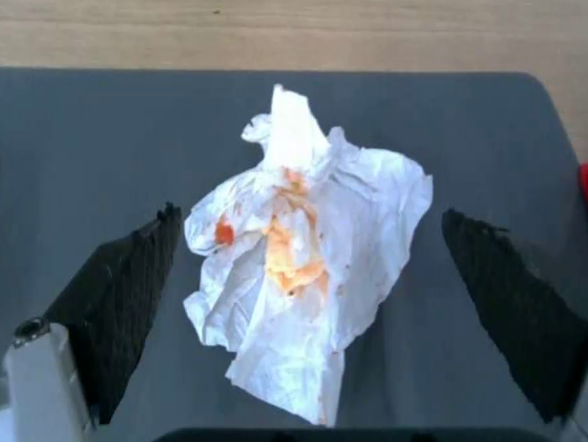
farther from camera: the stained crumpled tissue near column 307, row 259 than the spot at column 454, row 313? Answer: No
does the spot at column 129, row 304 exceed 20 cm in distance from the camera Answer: No
